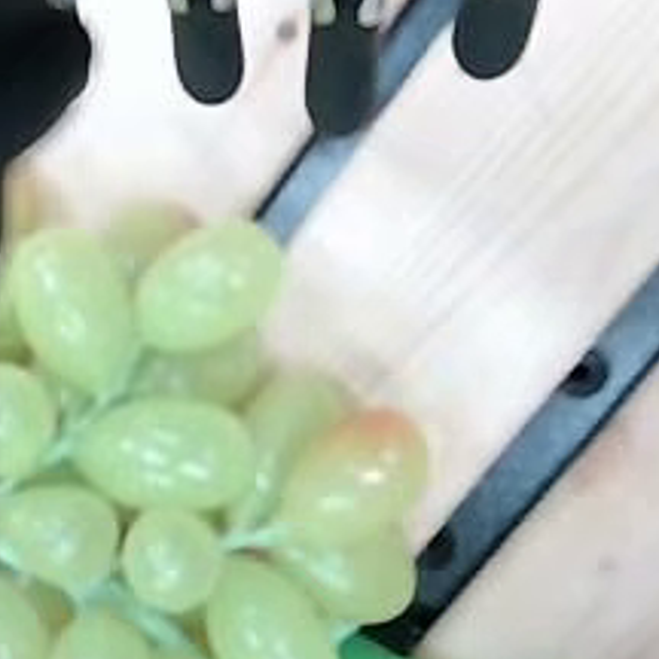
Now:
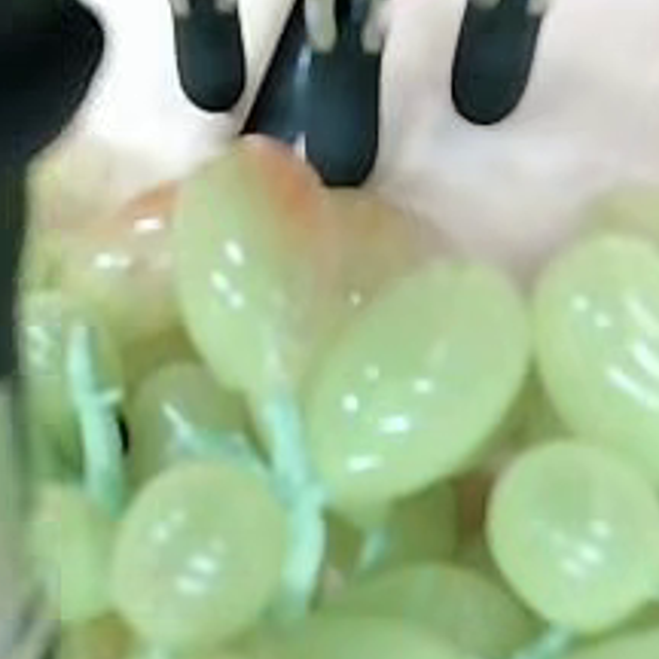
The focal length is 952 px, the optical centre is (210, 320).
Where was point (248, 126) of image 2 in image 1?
out of view
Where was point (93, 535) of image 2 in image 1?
out of view
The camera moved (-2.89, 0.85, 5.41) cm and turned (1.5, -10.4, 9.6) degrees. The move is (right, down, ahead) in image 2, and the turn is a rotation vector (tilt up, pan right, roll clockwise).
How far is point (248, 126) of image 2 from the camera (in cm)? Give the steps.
Same point in image 1: out of view, so can't triangulate
Depth ≈ 17.9 cm
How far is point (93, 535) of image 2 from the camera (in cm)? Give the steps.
Same point in image 1: out of view, so can't triangulate
Depth ≈ 12.6 cm
